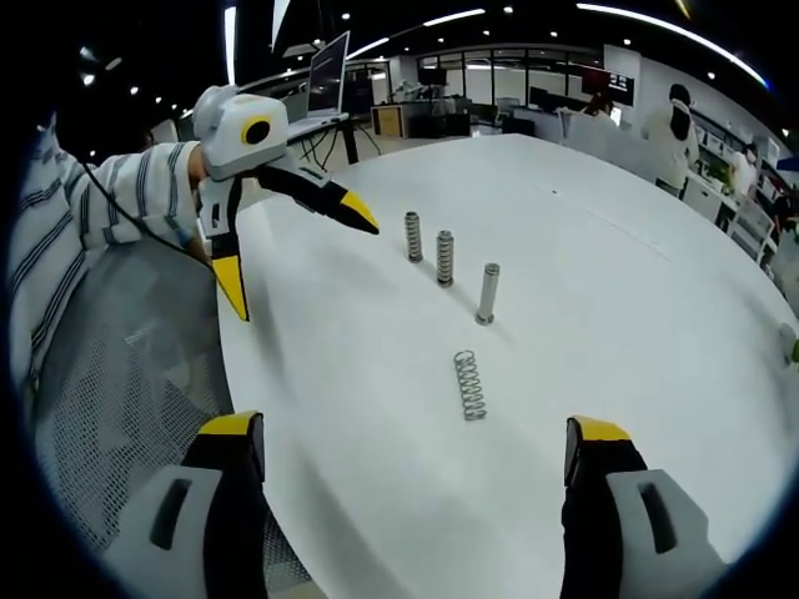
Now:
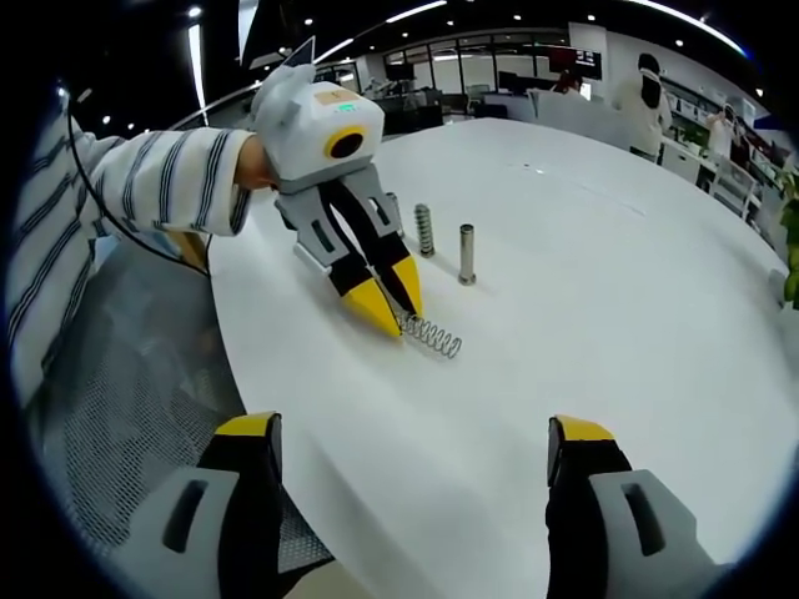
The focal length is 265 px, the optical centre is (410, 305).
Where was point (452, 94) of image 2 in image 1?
[482, 104]
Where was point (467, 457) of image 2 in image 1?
[458, 501]
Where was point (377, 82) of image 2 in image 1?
[409, 85]
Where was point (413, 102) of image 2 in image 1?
[442, 109]
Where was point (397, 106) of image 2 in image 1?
[425, 111]
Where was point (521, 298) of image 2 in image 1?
[534, 341]
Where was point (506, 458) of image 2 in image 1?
[496, 506]
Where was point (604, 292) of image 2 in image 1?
[618, 341]
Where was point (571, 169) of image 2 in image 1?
[596, 199]
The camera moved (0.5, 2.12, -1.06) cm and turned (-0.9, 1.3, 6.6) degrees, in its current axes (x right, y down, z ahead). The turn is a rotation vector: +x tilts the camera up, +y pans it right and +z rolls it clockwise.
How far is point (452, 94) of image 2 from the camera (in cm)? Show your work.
Same point in image 1: (482, 104)
Lens distortion: too large to triangulate
Estimated depth ~ 414.9 cm
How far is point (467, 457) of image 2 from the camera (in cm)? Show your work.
Same point in image 1: (458, 501)
Lens distortion: too large to triangulate
Estimated depth ~ 14.3 cm
